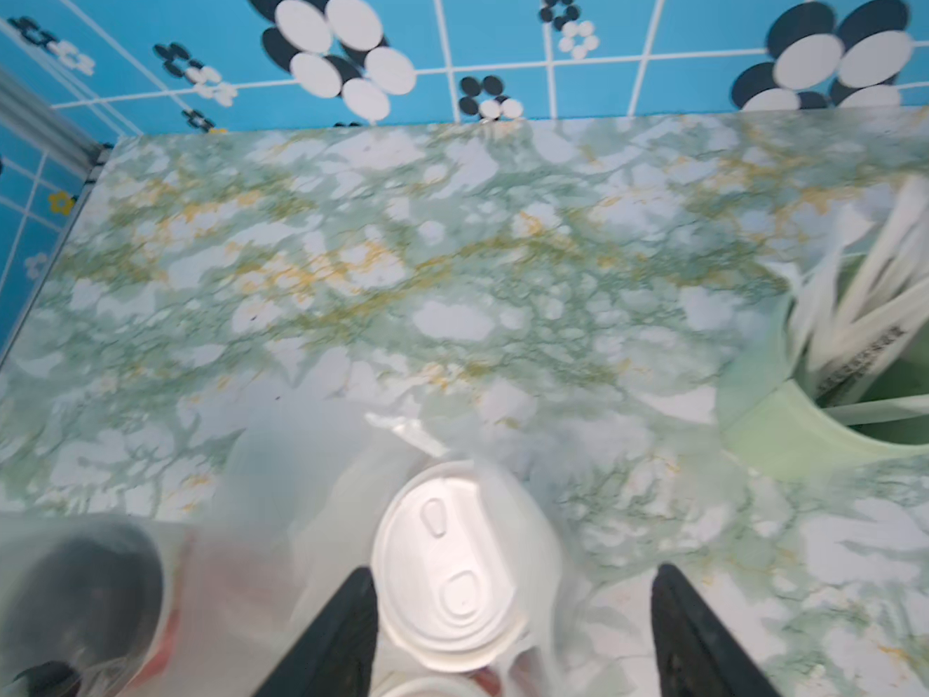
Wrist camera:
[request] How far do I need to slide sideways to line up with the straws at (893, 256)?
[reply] 8.3 inches right
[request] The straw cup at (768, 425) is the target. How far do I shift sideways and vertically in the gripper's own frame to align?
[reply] 6.7 inches right, then 4.0 inches down
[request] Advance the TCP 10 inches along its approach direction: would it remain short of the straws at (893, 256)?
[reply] No
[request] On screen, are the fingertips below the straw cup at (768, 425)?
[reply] Yes
